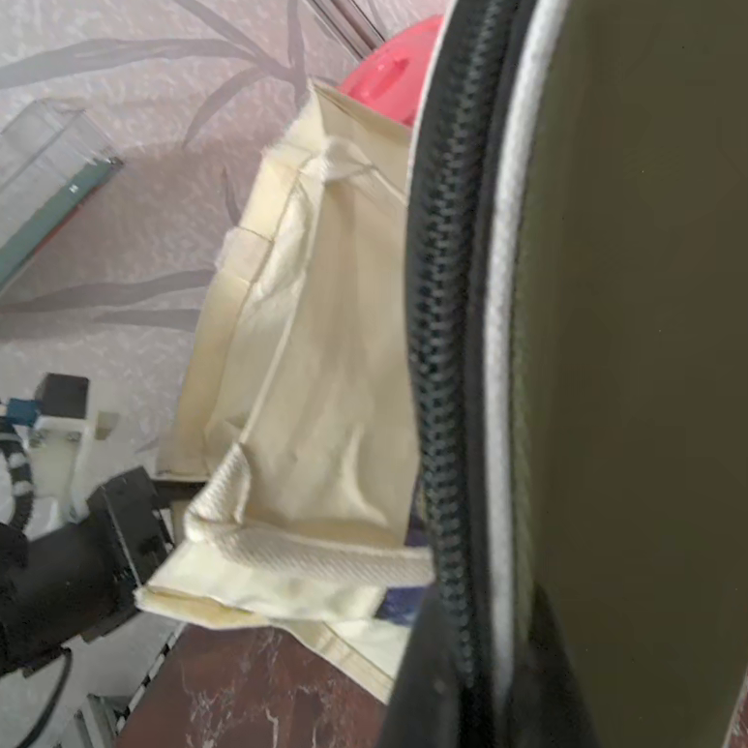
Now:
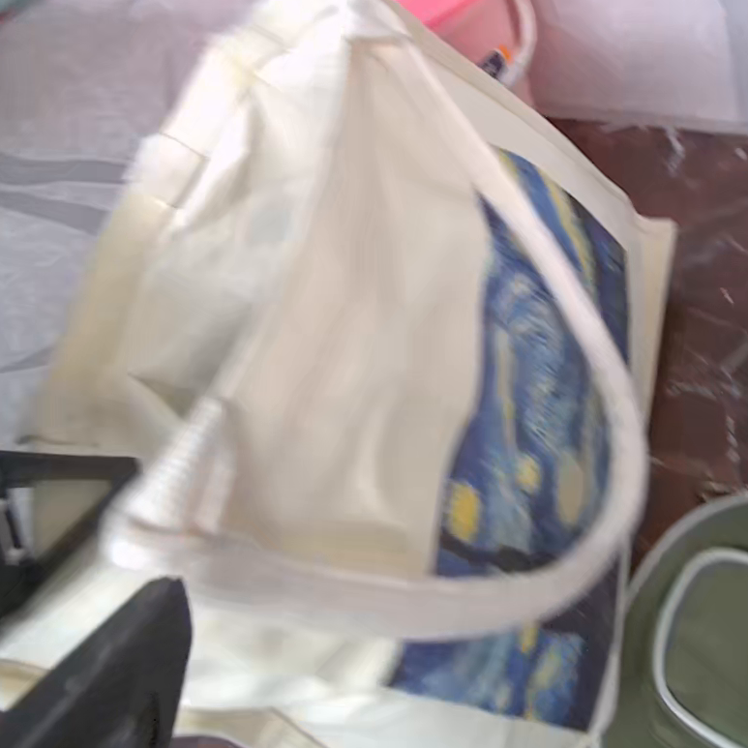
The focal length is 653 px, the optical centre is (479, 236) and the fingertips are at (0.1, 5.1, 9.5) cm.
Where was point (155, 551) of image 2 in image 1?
[208, 532]
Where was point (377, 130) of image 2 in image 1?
[361, 236]
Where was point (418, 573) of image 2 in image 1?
[392, 545]
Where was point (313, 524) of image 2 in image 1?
[312, 515]
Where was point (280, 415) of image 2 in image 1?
[281, 449]
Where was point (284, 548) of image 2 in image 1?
[291, 529]
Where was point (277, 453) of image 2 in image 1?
[281, 472]
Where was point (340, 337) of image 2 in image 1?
[319, 396]
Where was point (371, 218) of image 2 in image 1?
[341, 311]
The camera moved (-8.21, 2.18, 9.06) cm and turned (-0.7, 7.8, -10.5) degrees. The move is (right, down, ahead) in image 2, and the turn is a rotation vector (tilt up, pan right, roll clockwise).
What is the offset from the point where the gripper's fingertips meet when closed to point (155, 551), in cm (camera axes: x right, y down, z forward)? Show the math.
Same point in image 1: (208, 532)
Lens distortion: small
Corrected for the turn = (208, 532) rotated by (0.7, -7.8, 10.5) degrees = (45, 478)
Parallax in x = 45 - 155 = -110 px
Pixels from centre = 45 - 479 = -434 px
Depth = (focal length · move right - pixels from centre · move ahead) / parallax = (653 · (-8.21) - (-434) · 9.06) / (-110) = (-5361.13 - (-3932.04)) / (-110) = -1429.09 / (-110) = 13.0 cm
Right of the camera ≈ -6.5 cm
Down from the camera ≈ 5.8 cm
From the fingertips = (right, down, depth) - fingertips = (-6.5, 5.8, 13.0) - (0.1, 5.1, 9.5) = (-6.6, 0.7, 3.5) cm
Between the fingers? no
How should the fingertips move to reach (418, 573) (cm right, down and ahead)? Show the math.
Same point in image 1: (392, 545)
Lens distortion: small
Corrected for the turn = (392, 545) rotated by (0.7, -7.8, 10.5) degrees = (244, 516)
Parallax in x = 244 - 418 = -174 px
Pixels from centre = 244 - 479 = -235 px
Depth = (focal length · move right - pixels from centre · move ahead) / parallax = (653 · (-8.21) - (-235) · 9.06) / (-174) = (-5361.13 - (-2129.1)) / (-174) = -3232.03 / (-174) = 18.6 cm
Right of the camera ≈ -1.7 cm
Down from the camera ≈ 9.0 cm
From the fingertips = (right, down, depth) - fingertips = (-1.7, 9.0, 18.6) - (0.1, 5.1, 9.5) = (-1.8, 3.9, 9.1) cm
Between the fingers? no
